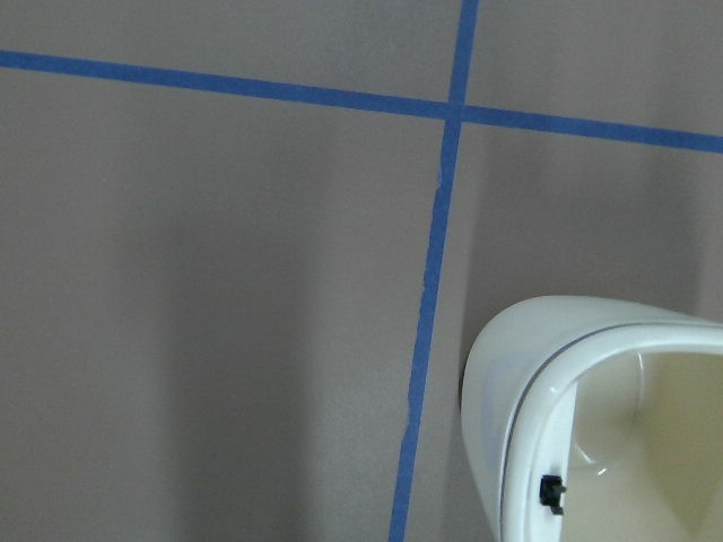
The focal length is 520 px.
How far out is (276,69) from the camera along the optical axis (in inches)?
12.41

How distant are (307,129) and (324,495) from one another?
232 mm

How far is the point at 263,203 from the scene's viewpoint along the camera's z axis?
1.057ft

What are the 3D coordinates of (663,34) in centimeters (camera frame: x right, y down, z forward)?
(18.0, -14.1, 31.2)

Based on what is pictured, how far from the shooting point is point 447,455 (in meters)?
0.34

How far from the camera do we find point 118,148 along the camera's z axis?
0.32 m

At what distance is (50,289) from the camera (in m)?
0.33

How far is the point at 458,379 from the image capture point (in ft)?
1.08

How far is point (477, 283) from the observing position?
0.33 meters

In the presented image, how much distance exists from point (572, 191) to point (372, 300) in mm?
140

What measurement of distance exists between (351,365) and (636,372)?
176 mm

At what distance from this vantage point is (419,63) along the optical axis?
1.031 ft

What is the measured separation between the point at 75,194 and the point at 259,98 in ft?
0.42

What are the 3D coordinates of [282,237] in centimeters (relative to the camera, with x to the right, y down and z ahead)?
(-5.0, -2.0, 32.4)

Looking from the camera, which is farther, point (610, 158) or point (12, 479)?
point (12, 479)

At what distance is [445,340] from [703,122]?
8.06 inches

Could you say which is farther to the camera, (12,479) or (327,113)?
(12,479)

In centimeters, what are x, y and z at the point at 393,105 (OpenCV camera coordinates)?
(1.9, -9.9, 31.6)

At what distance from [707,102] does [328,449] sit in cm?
31.8

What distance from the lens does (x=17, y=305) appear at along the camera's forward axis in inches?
12.95
